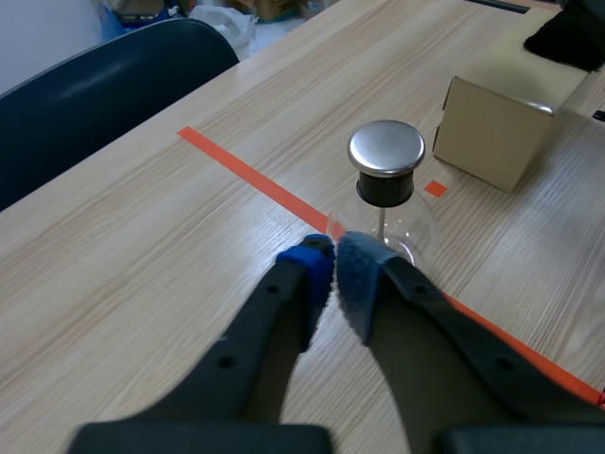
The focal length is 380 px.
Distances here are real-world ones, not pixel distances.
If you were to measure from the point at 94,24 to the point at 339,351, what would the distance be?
6.399ft

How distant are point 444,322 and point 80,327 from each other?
374 mm

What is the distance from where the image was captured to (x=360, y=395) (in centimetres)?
29.3

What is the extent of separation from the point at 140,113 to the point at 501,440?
23.41 inches

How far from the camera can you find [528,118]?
1.077ft

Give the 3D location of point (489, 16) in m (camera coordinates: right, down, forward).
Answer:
(0.309, -0.348, 0.612)

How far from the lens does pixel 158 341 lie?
0.336m

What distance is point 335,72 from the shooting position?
0.558 m

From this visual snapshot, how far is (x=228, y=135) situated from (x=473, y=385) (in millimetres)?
474

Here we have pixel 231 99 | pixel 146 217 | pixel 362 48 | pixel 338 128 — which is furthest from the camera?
pixel 362 48

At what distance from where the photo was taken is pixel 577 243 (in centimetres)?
35.4

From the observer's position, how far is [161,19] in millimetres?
1862

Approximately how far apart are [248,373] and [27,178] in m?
0.536

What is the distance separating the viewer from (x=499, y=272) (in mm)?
345

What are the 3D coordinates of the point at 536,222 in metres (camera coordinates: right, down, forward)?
(0.237, -0.004, 0.373)

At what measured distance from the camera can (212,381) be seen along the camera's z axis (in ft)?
0.207

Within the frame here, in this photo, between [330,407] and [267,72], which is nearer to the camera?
[330,407]

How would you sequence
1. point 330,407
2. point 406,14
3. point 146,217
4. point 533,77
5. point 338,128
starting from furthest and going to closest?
point 406,14
point 338,128
point 146,217
point 533,77
point 330,407

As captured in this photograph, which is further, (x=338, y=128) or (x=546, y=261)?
(x=338, y=128)

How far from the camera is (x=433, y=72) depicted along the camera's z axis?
0.536m

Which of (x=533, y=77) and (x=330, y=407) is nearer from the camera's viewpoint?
(x=330, y=407)

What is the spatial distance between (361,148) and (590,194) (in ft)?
1.003

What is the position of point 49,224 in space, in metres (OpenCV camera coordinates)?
(-0.296, -0.003, 0.436)
